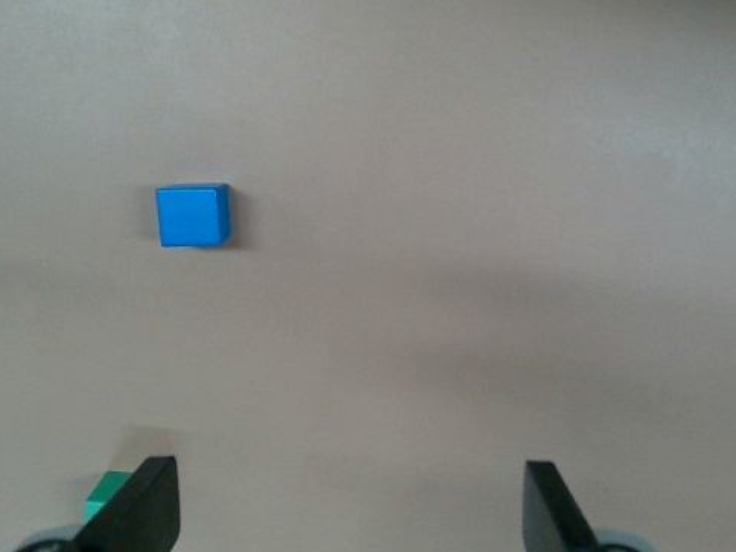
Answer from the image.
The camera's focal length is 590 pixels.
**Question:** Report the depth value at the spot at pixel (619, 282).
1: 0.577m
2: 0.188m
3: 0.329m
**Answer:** 1

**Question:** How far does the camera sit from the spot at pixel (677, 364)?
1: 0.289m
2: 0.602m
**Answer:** 2

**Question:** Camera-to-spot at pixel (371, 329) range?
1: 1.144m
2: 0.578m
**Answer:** 2

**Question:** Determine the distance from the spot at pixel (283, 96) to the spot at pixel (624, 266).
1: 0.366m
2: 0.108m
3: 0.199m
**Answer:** 1

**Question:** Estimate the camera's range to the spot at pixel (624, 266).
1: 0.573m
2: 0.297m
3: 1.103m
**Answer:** 1

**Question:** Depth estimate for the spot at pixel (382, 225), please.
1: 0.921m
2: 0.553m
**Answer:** 2

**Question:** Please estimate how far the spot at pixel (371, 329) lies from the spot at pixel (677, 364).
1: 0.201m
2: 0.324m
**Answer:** 2

